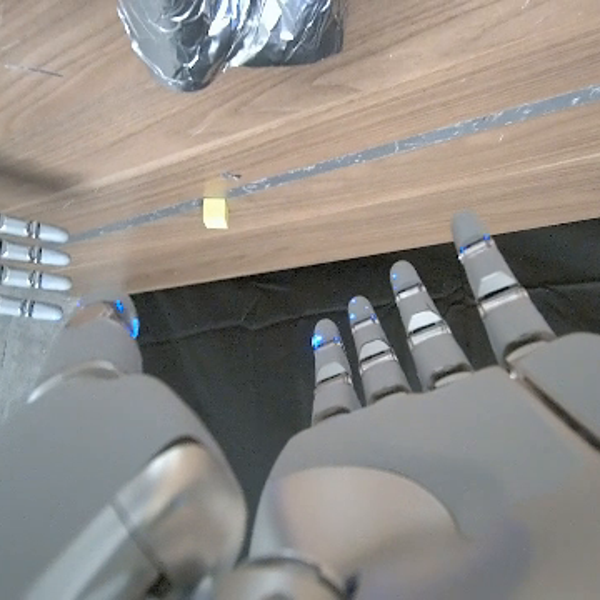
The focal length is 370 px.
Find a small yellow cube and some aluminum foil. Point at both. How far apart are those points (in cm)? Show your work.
Small yellow cube: pixel (215, 207), depth ≈ 44.8 cm
Aluminum foil: pixel (197, 35), depth ≈ 20.5 cm
Gap in the image plane ≈ 7.3 cm
Depth gap = 44.8 - 20.5 = 24.3 cm
Total distance = sqrt(gap in the image plane^2 + depth gap^2) = sqrt(7.3^2 + 24.3^2) = 25.4 cm
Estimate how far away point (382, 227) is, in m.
0.534
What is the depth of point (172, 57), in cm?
21.3
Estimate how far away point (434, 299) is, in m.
0.611
